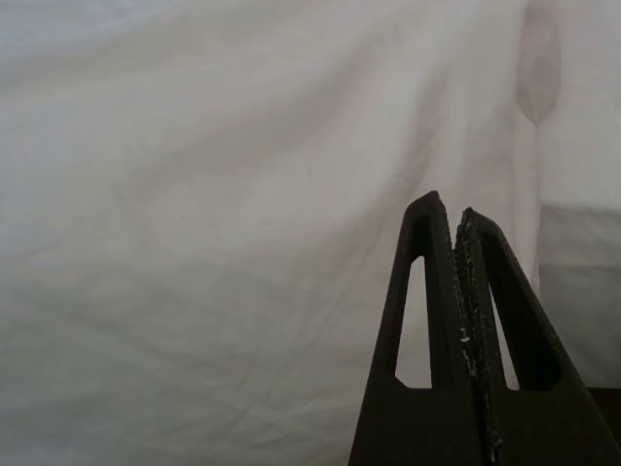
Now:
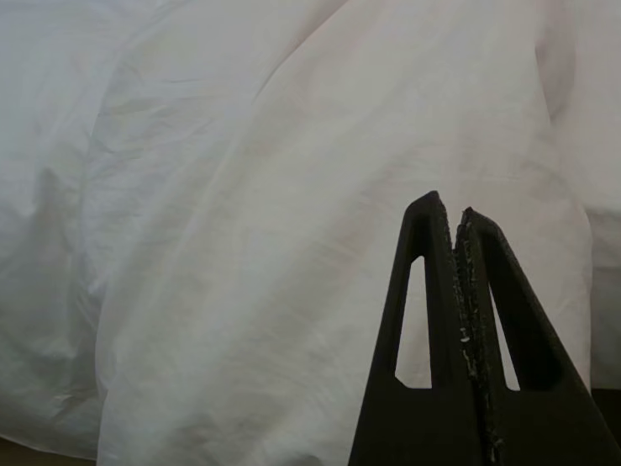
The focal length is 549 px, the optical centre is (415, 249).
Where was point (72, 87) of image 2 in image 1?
[68, 87]
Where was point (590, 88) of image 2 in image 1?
[587, 87]
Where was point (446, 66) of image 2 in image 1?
[443, 65]
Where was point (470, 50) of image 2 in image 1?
[466, 49]
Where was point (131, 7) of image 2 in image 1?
[127, 6]
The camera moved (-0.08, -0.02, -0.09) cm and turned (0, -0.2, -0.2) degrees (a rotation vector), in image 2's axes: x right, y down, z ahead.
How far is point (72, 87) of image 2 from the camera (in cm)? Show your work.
Same point in image 1: (68, 87)
Lens distortion: small
Corrected for the turn = (68, 87) rotated by (0, 0.2, 0.2) degrees = (71, 86)
Disparity in x = 71 - 72 = -1 px, too small to triangulate
Depth ≈ 50.0 cm
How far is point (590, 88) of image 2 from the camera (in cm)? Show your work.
Same point in image 1: (587, 87)
Lens distortion: small
Corrected for the turn = (587, 87) rotated by (0, 0.2, 0.2) degrees = (590, 87)
Disparity in y = 87 - 88 = -1 px, too small to triangulate
Depth ≈ 49.9 cm
